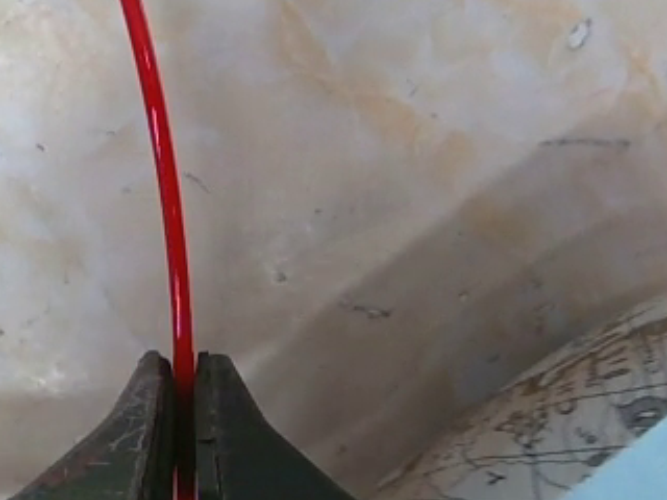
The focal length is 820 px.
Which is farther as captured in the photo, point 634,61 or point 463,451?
point 634,61

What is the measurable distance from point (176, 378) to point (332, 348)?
0.055 m

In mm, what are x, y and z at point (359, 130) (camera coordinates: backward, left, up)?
(-164, -5, 24)

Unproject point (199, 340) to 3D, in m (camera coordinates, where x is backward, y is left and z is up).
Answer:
(-0.170, 0.028, -0.019)

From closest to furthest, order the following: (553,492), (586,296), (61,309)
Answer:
(553,492)
(61,309)
(586,296)

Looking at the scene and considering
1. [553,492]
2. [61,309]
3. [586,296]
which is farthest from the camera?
[586,296]

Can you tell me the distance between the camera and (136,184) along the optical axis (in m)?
0.157

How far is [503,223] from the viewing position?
17.8cm

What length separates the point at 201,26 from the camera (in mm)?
151

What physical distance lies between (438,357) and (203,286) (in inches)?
2.17

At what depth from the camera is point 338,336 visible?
17.8 cm

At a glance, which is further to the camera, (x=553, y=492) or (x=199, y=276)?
(x=199, y=276)

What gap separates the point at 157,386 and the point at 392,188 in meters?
0.070

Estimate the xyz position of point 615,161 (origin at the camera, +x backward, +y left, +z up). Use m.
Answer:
(-0.180, -0.058, 0.018)

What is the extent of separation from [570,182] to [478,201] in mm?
20

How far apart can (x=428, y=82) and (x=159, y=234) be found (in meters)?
0.061

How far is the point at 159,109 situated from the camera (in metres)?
0.153

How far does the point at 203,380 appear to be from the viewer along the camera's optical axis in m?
0.125

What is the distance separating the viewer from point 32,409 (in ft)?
0.547

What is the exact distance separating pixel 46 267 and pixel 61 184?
0.057 ft

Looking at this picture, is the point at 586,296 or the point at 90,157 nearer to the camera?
the point at 90,157

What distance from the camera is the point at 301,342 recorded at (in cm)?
17.6

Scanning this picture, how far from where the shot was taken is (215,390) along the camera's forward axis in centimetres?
12.0
